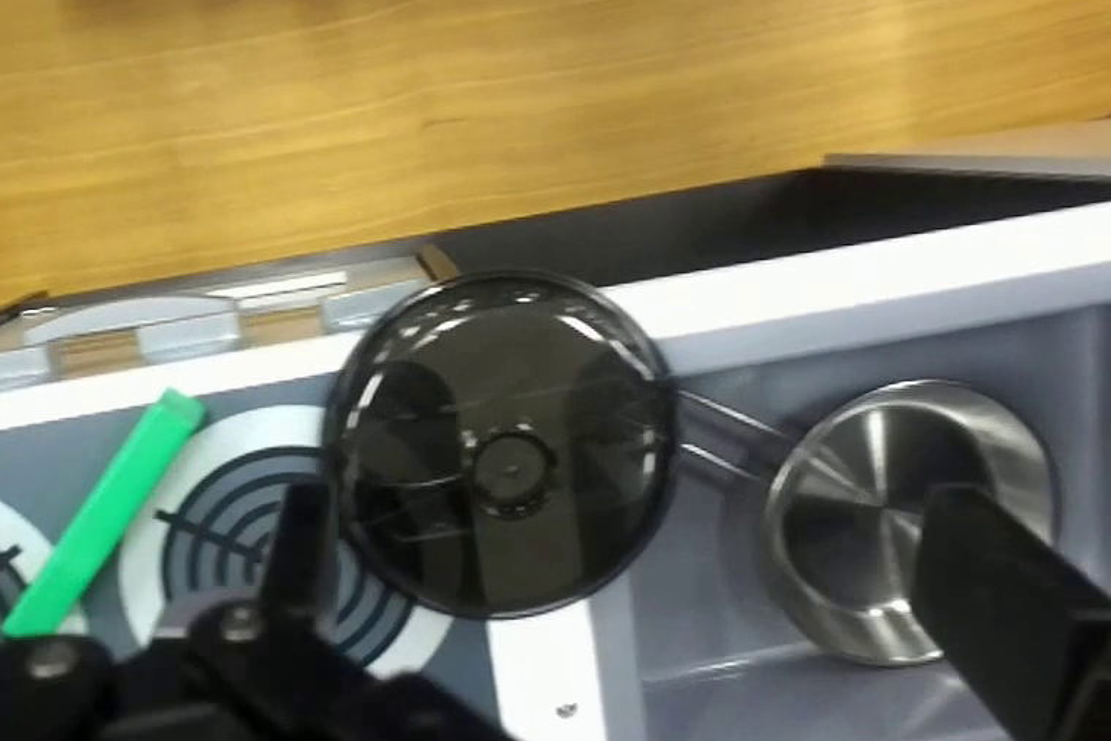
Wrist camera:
If the arm picks up the black lid and sets it down on the metal saucepan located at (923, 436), is its sideways motion in the image leftward?
No
Starting from the middle of the photo, should the arm slide right or left to touch the metal saucepan?
Right
In a mirrored copy of the camera image, which side of the black lid would the burner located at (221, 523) appear on: right or left?
Right
If a hook dragged the burner horizontally until it lined up with the picture's centre, would it move left or right?
Right
